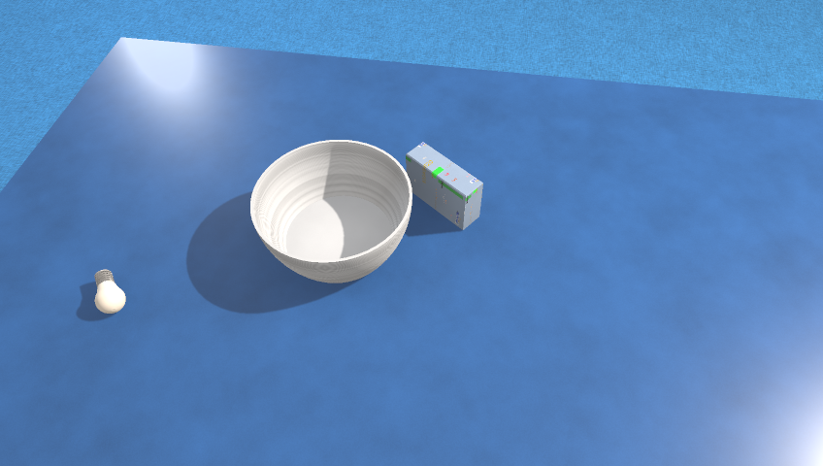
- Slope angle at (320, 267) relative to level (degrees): 85 deg
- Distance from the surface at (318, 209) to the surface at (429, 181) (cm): 9.4cm
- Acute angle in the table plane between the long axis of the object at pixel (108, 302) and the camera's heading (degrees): 28 deg
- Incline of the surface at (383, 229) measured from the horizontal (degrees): 0 deg
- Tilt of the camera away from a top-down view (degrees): 37 deg
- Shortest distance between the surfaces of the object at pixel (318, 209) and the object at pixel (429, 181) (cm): 1.6cm
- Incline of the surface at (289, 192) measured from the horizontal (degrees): 69 deg
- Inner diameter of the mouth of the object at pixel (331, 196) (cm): 11.2cm
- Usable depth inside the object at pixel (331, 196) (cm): 4.7cm
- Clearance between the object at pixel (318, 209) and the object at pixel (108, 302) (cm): 10.6cm
